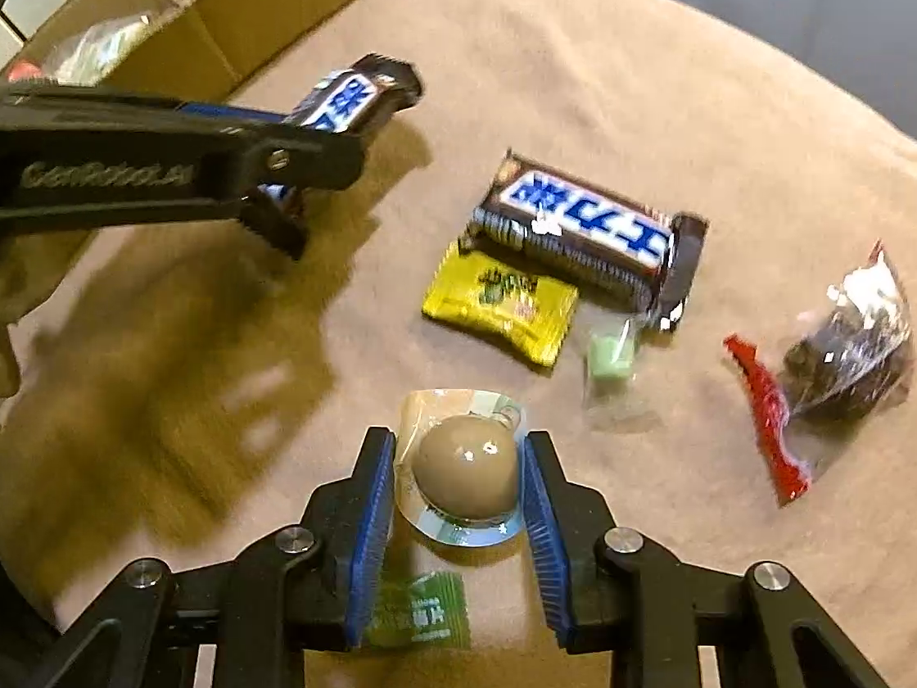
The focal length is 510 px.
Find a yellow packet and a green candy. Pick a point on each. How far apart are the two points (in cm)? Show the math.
Yellow packet: at (501, 300), depth ≈ 15.8 cm
Green candy: at (609, 359), depth ≈ 15.0 cm
Offset across the image ≈ 3.8 cm
Depth offset = 15.8 - 15.0 = 0.8 cm
Straight-line distance = √(offset across the image² + depth offset²) = √(3.8² + 0.8²) = 3.9 cm
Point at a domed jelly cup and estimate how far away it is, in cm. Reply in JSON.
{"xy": [464, 468], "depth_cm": 12.0}
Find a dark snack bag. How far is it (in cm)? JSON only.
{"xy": [845, 348], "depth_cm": 11.3}
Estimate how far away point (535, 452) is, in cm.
10.9
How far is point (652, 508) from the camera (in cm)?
13.6
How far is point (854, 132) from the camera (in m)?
0.167
